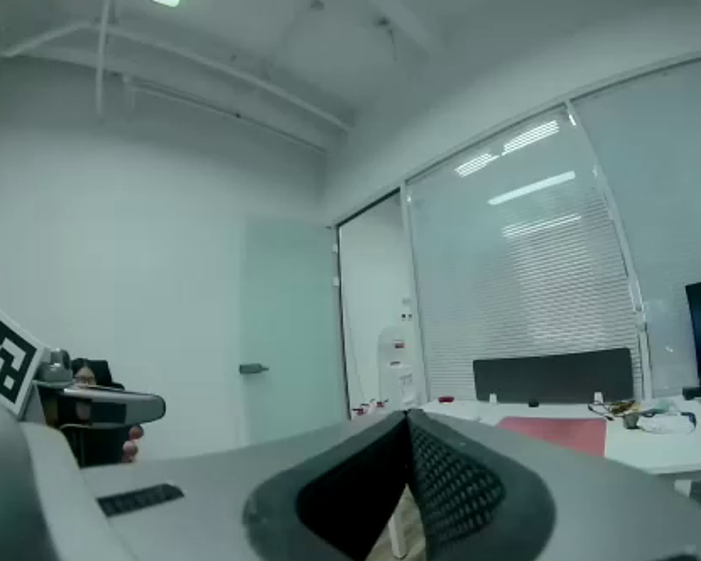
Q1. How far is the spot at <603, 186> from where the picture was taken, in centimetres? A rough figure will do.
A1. Roughly 78 centimetres.

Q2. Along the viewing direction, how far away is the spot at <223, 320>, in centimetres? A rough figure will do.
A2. Roughly 194 centimetres.

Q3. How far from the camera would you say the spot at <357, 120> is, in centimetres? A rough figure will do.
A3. Roughly 243 centimetres.

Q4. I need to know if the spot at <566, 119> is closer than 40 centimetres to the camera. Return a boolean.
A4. False

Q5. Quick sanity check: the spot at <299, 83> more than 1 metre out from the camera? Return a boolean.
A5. True

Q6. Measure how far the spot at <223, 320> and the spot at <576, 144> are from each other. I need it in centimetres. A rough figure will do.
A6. Roughly 255 centimetres.

